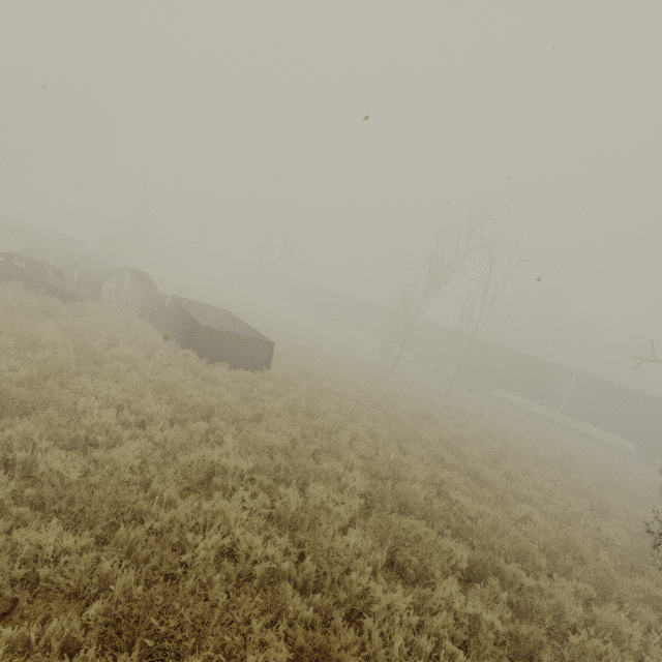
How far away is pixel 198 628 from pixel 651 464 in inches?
1270

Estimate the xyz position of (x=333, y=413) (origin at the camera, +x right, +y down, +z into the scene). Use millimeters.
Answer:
(78, 2475, 9961)

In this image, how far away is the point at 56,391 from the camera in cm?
563

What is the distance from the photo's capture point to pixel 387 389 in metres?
17.5

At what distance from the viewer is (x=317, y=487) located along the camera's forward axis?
18.2 feet

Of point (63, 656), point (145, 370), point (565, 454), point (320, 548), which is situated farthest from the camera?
point (565, 454)

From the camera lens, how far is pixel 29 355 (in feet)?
23.0

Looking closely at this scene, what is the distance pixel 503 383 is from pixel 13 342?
108 feet

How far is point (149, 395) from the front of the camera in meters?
7.27

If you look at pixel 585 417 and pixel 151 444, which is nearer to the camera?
pixel 151 444

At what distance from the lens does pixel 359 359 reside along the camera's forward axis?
26.7 metres

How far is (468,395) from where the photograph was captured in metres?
27.3

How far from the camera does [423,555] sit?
5121mm

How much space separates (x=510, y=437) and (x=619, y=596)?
1090cm

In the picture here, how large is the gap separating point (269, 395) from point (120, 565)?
644 cm

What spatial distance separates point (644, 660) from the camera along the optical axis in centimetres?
493

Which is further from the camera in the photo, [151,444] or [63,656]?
[151,444]

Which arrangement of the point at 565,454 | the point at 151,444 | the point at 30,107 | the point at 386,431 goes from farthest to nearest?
the point at 30,107 → the point at 565,454 → the point at 386,431 → the point at 151,444

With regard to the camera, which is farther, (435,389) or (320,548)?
(435,389)

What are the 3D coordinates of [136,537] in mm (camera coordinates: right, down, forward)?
(-2216, 2345, 3762)

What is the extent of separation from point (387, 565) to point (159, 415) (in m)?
4.97
